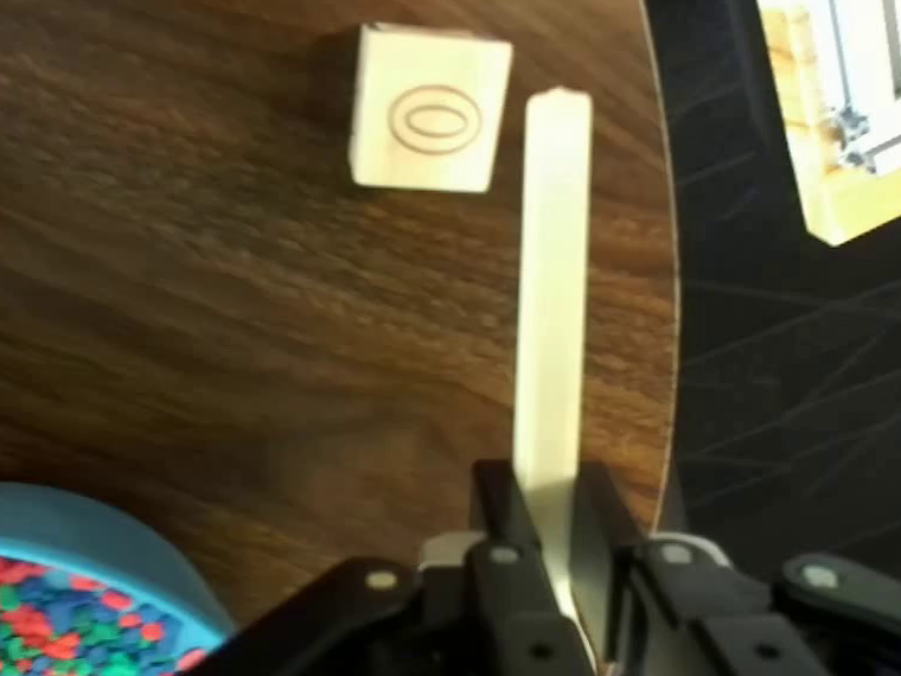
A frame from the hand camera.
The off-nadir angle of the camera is 26°.
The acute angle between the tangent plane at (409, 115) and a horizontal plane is 1°.
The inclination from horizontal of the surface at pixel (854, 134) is 83°.
